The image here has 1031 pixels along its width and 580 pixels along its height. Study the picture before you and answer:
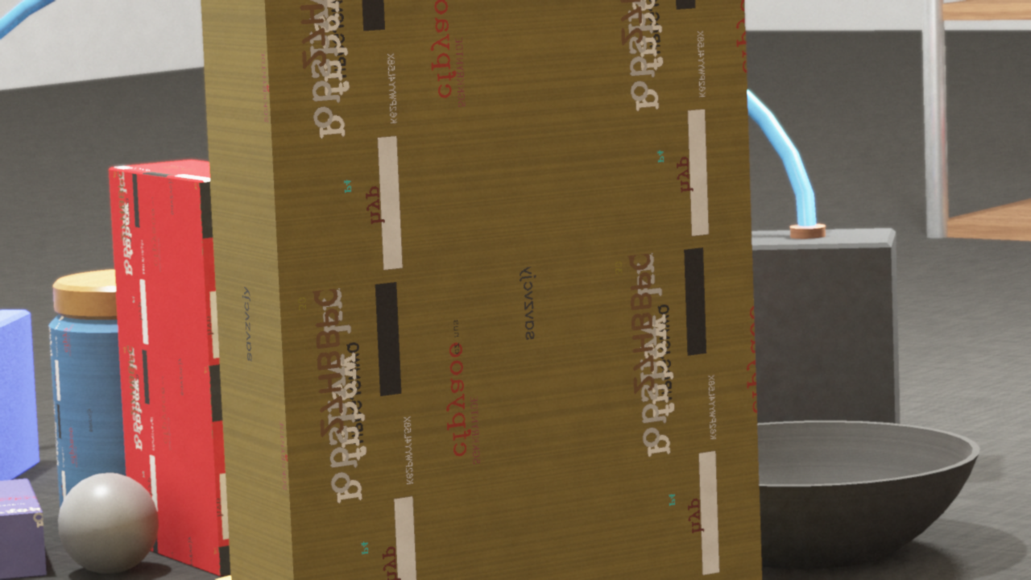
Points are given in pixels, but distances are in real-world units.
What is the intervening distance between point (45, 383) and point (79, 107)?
2250 mm

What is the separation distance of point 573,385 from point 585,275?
0.039 metres

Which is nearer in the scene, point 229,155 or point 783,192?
point 229,155

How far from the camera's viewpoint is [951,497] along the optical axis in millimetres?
1305

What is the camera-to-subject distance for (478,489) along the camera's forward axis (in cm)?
110.2

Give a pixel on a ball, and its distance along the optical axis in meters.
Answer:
(108, 523), 1.329 meters

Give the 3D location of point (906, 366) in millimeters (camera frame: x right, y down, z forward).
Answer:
(224, 44, 1805)

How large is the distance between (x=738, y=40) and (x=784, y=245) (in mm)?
335

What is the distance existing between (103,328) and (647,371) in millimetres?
359

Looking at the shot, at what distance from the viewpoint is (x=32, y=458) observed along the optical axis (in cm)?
159.6

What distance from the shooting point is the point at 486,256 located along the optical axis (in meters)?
1.094

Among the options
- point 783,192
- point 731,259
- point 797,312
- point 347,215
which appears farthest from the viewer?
point 783,192

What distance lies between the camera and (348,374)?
1072 millimetres

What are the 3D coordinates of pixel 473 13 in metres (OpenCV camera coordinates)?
(-0.014, -0.095, 1.082)

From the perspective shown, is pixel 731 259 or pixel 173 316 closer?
pixel 731 259

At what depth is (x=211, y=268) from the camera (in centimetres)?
131.9

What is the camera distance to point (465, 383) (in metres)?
1.095

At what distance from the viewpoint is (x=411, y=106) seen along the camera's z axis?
1.074 m
